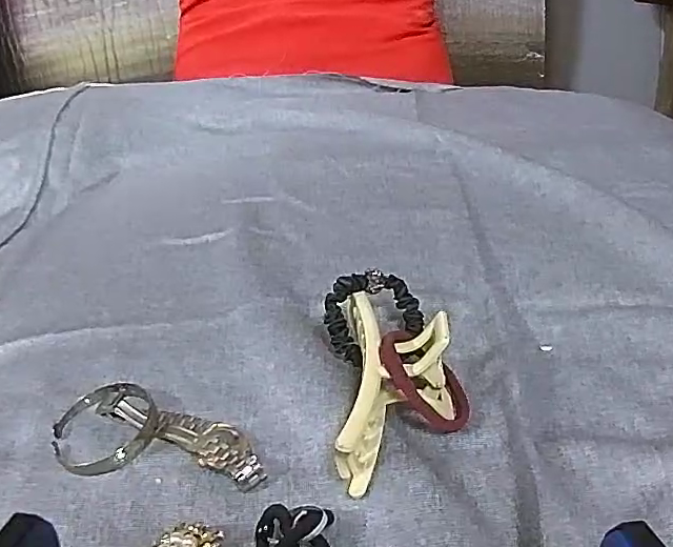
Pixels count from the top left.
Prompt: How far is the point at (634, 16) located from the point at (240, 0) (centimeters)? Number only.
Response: 68.5

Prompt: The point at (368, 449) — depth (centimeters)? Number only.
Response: 27.4

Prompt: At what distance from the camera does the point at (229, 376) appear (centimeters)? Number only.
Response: 34.9

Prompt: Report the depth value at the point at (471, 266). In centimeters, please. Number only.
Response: 42.2

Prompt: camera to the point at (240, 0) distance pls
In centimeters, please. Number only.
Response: 92.4

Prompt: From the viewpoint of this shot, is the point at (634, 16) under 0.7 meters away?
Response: No

